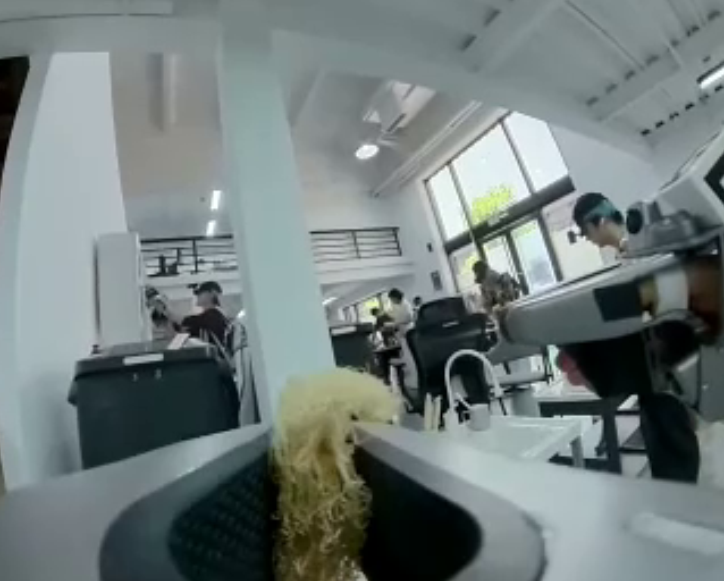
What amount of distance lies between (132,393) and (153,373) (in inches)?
3.84

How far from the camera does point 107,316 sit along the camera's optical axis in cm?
179.0

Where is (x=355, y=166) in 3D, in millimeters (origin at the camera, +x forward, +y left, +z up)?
(6922, 112, 2605)

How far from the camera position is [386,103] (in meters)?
5.36

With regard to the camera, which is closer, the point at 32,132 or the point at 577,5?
the point at 32,132

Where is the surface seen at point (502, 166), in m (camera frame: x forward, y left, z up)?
(6.085, -2.704, 2.291)

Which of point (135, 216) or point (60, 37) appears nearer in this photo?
point (60, 37)

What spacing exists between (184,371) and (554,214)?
247.63 inches

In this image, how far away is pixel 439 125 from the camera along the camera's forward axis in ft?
19.14

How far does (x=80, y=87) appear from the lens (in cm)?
140.1

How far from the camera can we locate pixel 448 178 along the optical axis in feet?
23.34

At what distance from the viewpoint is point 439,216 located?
7.53 metres

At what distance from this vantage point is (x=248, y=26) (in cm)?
115.7

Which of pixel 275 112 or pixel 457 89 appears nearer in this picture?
pixel 275 112

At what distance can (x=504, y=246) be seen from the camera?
6.49m

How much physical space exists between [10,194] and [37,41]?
0.73m

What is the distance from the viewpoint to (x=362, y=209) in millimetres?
7164

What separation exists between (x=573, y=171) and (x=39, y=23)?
6.28m

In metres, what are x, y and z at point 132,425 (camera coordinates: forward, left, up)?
(0.952, 0.740, -0.465)

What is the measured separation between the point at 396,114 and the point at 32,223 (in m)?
5.87

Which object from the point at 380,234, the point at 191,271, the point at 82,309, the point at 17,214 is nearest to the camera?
the point at 17,214

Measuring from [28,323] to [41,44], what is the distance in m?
1.19

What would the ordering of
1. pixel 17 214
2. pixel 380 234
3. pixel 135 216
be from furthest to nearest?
pixel 380 234 → pixel 135 216 → pixel 17 214
